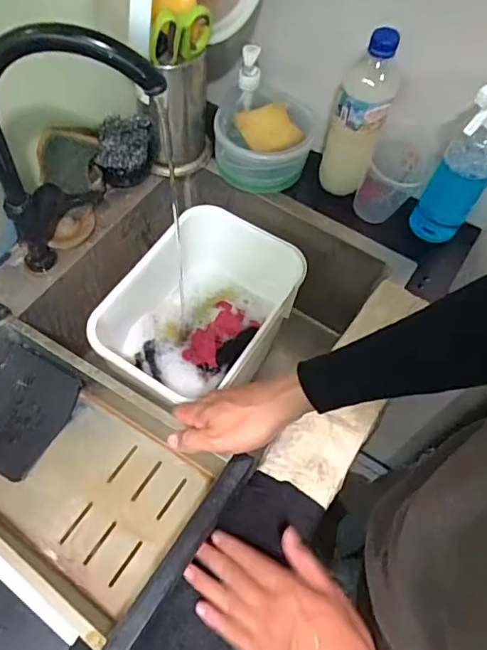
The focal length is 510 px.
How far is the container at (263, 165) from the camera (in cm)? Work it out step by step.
Edges: (265, 86), (264, 194)
Actual size ~ 15.4 cm
Apparent size = sqrt((265 - 264)**2 + (194 - 86)**2) = 108 px
Depth = focal length * actual size / apparent size = 510 * 15.4 / 108 = 72.7 cm
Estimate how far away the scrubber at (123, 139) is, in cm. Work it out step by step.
Edges: (98, 143), (152, 143)
Actual size ~ 7.3 cm
Apparent size = 152 - 98 = 54 px
Depth = focal length * actual size / apparent size = 510 * 7.3 / 54 = 68.9 cm
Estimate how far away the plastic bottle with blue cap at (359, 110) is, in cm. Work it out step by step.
Edges: (392, 27), (329, 193)
Actual size ~ 23.1 cm
Apparent size = sqrt((392 - 329)**2 + (193 - 27)**2) = 178 px
Depth = focal length * actual size / apparent size = 510 * 23.1 / 178 = 66.2 cm
